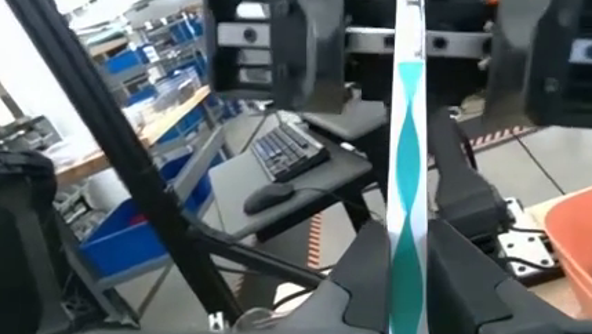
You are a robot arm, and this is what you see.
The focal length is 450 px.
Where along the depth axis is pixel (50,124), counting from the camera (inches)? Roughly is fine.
Approx. 146 in
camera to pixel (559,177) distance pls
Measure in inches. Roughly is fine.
Approx. 88 in
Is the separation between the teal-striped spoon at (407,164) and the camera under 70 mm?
No
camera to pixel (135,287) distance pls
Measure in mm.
Approx. 3201 mm
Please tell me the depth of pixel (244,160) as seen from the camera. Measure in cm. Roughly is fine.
Approx. 140 cm
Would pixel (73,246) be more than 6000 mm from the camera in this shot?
No
